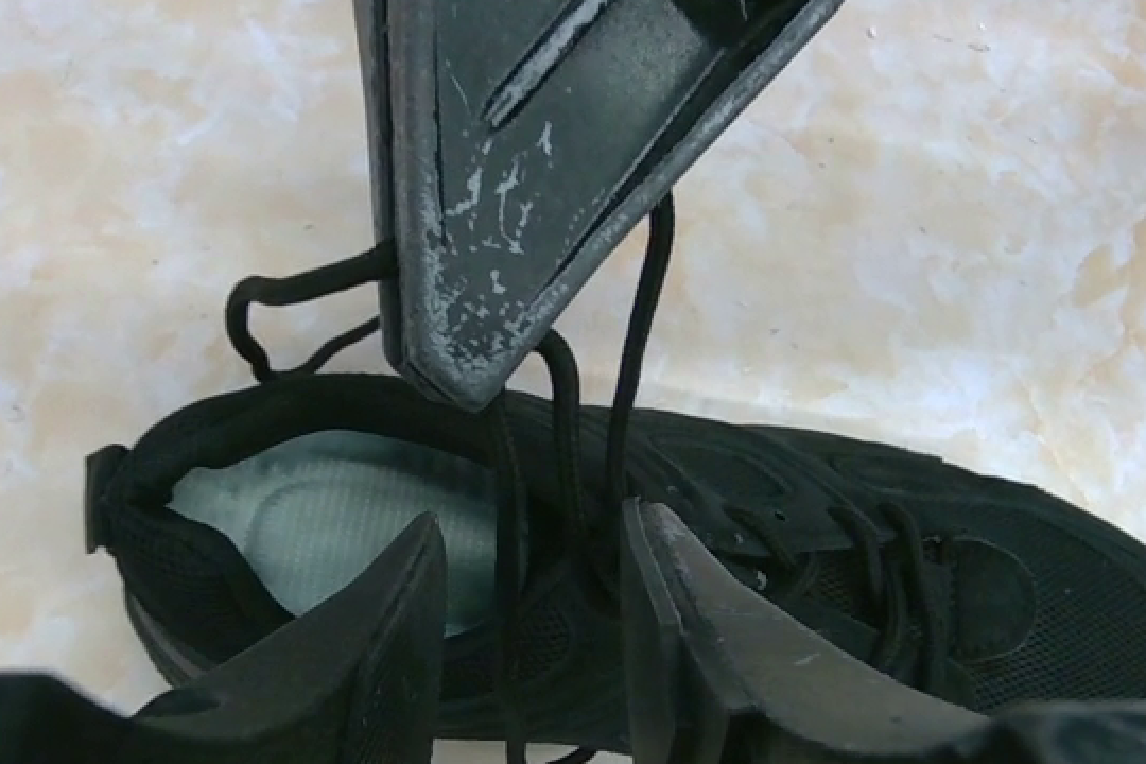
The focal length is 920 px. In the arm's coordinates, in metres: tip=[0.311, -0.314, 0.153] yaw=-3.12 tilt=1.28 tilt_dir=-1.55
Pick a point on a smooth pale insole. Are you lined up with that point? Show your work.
Smooth pale insole: pixel (313, 504)
Going straight down, the gripper lands at: (546, 584)
Error right in the image ≈ -0.055 m
Error up in the image ≈ 0.024 m
Image right, in the arm's axes = (cos(yaw), sin(yaw)) = (cos(-3.12), sin(-3.12)) = (-1.000, -0.022)
Image up, in the arm's axes = (-sin(yaw), cos(yaw)) = (0.022, -1.000)
Move = error right × image right + error up × image up = -0.055 × (-1.000, -0.022) + 0.024 × (0.022, -1.000) = (0.056, -0.023) m
Target = tip + move = (0.311, -0.314) + (0.056, -0.023) = (0.367, -0.337) m
Distance to move = √(0.056² + (-0.023)²) = 0.061 m
Lined up (within 0.02 m)? 0.061 ≥ 0.02, so no
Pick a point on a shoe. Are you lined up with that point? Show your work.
Shoe: pixel (962, 580)
Going straight down, the gripper lands at: (546, 584)
Error right in the image ≈ 0.097 m
Error up in the image ≈ 0.007 m
Image right, in the arm's axes = (cos(yaw), sin(yaw)) = (cos(-3.12), sin(-3.12)) = (-1.000, -0.022)
Image up, in the arm's axes = (-sin(yaw), cos(yaw)) = (0.022, -1.000)
Move = error right × image right + error up × image up = 0.097 × (-1.000, -0.022) + 0.007 × (0.022, -1.000) = (-0.097, -0.009) m
Target = tip + move = (0.311, -0.314) + (-0.097, -0.009) = (0.214, -0.323) m
Distance to move = √((-0.097)² + (-0.009)²) = 0.097 m
Lined up (within 0.02 m)? 0.097 ≥ 0.02, so no
